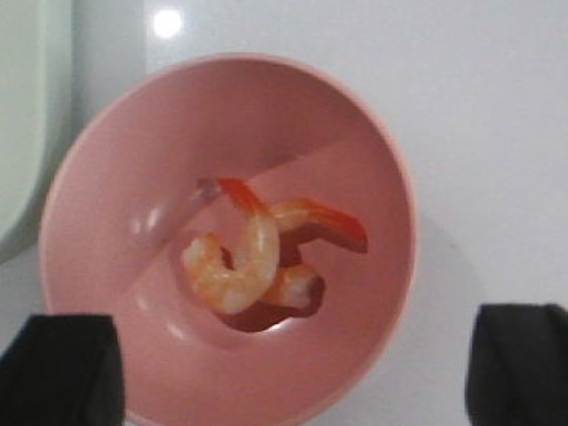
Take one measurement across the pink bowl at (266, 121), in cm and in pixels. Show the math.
Physical span ≈ 13.0 cm
Opposite edges: (124, 97), (346, 391)
Span in pixels = √((346 - 124)² + (391 - 97)²) = 368 px
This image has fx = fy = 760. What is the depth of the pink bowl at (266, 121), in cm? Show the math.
Depth = focal length · physical span / span in pixels = 760 · 13.0 / 368 = 26.8 cm
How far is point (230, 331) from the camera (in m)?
0.297
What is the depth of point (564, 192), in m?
0.301
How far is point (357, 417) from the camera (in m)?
0.292
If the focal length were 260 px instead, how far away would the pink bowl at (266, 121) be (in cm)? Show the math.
Depth = focal length · physical span / span in pixels = 260 · 13.0 / 368 = 9.2 cm
